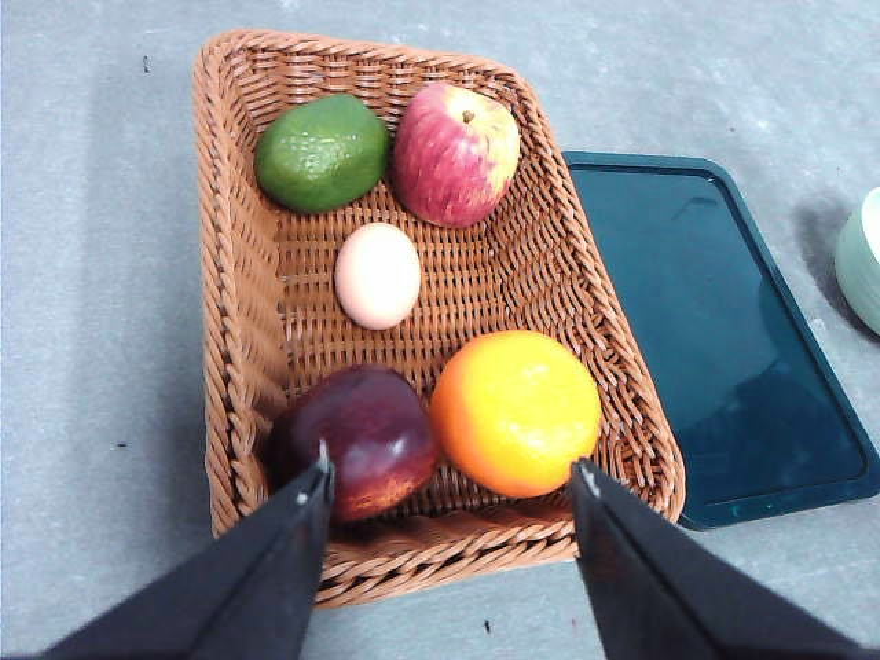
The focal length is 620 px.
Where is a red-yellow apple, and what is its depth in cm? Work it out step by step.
Location: (457, 145)
Endpoints: (433, 221), (475, 93)
Apparent span = √((475 − 433)² + (221 − 93)²) = 135 px
True span ≈ 7.4 cm
Distance from the camera = focal length × true span ÷ apparent span = 620 × 7.4 ÷ 135 = 34.0 cm
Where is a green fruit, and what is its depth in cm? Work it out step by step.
Location: (322, 154)
Endpoints: (258, 177), (387, 132)
Apparent span = √((387 − 258)² + (177 − 132)²) = 137 px
True span ≈ 7.5 cm
Distance from the camera = focal length × true span ÷ apparent span = 620 × 7.5 ÷ 137 = 33.9 cm
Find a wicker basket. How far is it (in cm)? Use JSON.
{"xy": [527, 268], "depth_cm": 36.3}
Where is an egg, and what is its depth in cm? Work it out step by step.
Location: (377, 275)
Endpoints: (377, 223), (377, 329)
Apparent span = 329 − 223 = 106 px
True span ≈ 5.5 cm
Distance from the camera = focal length × true span ÷ apparent span = 620 × 5.5 ÷ 106 = 32.2 cm
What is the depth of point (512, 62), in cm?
51.3
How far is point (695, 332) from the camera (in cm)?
41.1
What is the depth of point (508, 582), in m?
0.300
